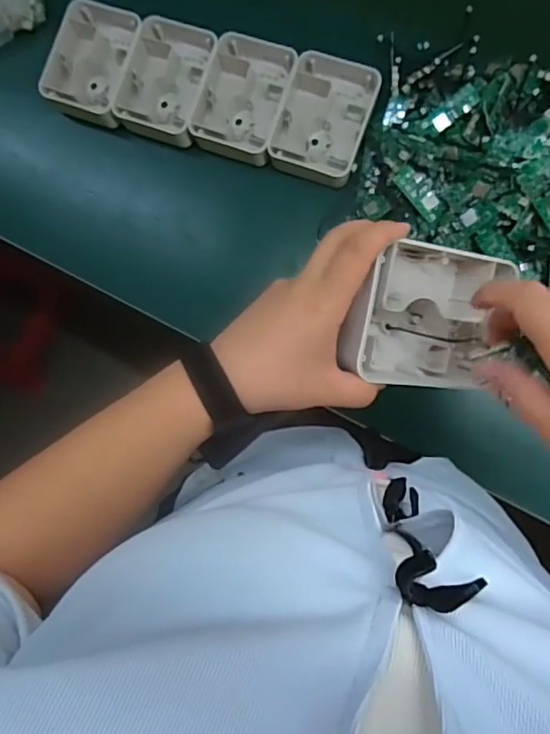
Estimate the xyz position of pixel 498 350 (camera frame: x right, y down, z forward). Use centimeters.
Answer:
(14.5, -1.1, 35.2)

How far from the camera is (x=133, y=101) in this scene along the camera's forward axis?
0.643 metres

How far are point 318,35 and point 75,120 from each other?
1.040ft

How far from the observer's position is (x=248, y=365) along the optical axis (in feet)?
1.111

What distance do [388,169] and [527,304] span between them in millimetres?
348

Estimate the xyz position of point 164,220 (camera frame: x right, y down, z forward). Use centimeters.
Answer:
(-13.7, -18.1, 66.0)

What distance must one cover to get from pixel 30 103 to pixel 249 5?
0.297m

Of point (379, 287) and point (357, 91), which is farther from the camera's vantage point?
point (357, 91)

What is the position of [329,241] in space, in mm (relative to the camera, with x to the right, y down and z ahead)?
(37, -84, 360)

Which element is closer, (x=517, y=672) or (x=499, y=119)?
(x=517, y=672)

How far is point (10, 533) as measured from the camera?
0.326m

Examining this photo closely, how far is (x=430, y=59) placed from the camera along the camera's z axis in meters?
0.595

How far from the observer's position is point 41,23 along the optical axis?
0.662 metres

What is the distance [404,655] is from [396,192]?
502 mm

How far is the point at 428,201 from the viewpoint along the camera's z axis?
1.900 feet

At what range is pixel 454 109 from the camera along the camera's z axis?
1.881 ft

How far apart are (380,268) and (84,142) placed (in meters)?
0.486

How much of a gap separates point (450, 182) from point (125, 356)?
0.965m

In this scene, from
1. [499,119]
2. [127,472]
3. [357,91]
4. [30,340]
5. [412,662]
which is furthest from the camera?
[30,340]

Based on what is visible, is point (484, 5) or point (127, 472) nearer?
point (127, 472)

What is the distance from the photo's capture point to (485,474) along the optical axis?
26.09 inches

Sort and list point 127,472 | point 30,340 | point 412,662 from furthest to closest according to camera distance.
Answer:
1. point 30,340
2. point 127,472
3. point 412,662

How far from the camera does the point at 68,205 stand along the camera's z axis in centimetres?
66.5
